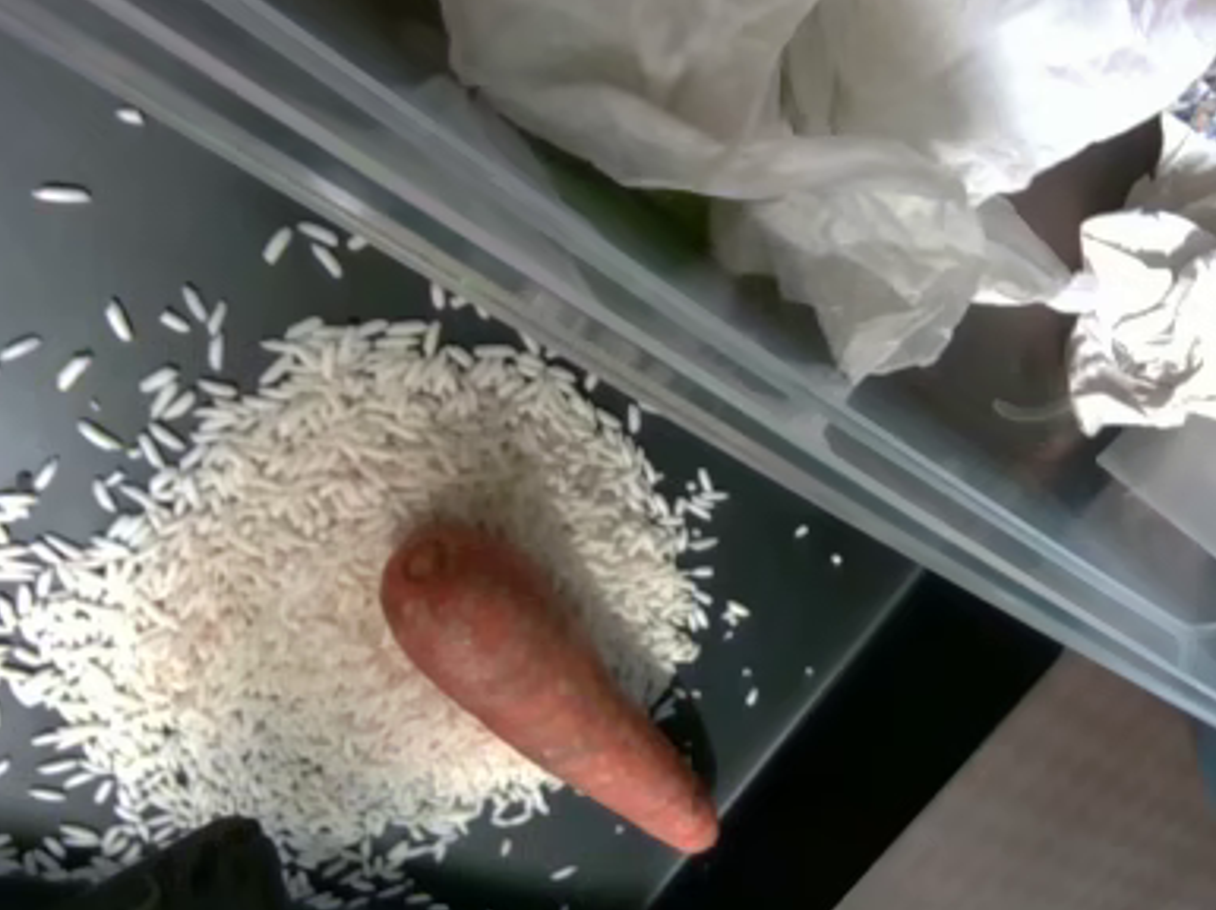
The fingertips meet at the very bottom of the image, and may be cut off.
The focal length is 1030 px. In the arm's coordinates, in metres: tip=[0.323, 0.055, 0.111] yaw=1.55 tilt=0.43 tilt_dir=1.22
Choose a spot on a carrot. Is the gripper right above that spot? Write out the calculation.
Carrot: at (484, 633)
Going straight down, the gripper lands at: (486, 354)
Error right in the image ≈ -0.011 m
Error up in the image ≈ -0.039 m
Image right, in the arm's axes = (cos(yaw), sin(yaw)) = (cos(1.55), sin(1.55)) = (0.021, 1.000)
Image up, in the arm's axes = (-sin(yaw), cos(yaw)) = (-1.000, 0.021)
Move = error right × image right + error up × image up = -0.011 × (0.021, 1.000) + (-0.039) × (-1.000, 0.021) = (0.039, -0.012) m
New position = tip + move = (0.323, 0.055) + (0.039, -0.012) = (0.362, 0.043) m
Length of the move = √(0.039² + (-0.012)²) = 0.041 m
Lined up (within 0.02 m)? 0.041 ≥ 0.02, so no
